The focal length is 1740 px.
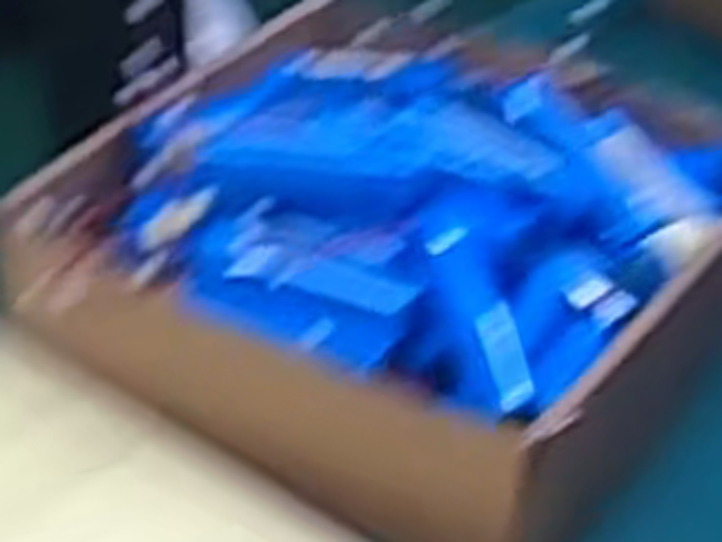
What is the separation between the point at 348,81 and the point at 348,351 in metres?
0.114

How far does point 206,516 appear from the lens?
522 millimetres

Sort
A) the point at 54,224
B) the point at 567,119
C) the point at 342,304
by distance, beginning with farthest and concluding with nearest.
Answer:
the point at 567,119, the point at 54,224, the point at 342,304

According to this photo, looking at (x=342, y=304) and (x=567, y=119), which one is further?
(x=567, y=119)

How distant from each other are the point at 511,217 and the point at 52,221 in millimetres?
143

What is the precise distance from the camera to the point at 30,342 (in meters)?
0.575

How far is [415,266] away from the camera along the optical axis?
506mm

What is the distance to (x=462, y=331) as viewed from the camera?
1.643ft

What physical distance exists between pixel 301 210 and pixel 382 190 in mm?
25

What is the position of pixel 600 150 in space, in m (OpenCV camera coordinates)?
(0.084, -0.042, 0.608)

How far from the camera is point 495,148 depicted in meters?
0.553

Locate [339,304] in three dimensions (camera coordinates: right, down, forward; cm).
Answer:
(-0.6, 0.9, 49.1)

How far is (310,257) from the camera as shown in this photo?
0.504 metres

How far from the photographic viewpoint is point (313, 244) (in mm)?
508

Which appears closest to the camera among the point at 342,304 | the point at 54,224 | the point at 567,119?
the point at 342,304

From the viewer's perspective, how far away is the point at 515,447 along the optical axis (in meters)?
0.485

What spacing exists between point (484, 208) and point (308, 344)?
0.071m

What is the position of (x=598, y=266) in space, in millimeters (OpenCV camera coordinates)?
(76, -1, 555)

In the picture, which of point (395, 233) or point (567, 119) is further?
point (567, 119)

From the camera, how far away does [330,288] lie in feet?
1.619

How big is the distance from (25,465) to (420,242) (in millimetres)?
142
